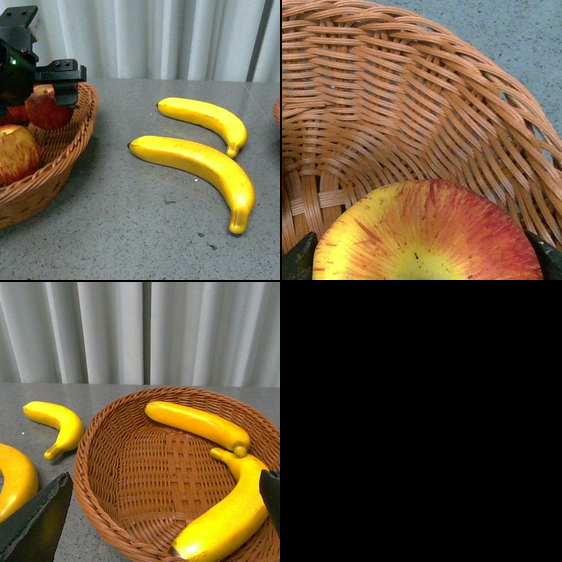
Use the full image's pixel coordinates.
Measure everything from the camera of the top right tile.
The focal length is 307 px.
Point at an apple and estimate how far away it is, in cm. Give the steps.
Location: (430, 244)
Edge pixels: (313, 265), (540, 265)
Apparent span = 540 − 313 = 227 px
Real span ≈ 5.9 cm
Distance from the camera = focal length × real span / apparent span = 307 × 5.9 / 227 = 8.0 cm
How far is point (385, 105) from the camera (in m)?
0.168
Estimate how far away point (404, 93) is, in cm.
16.1
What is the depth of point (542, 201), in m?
0.123
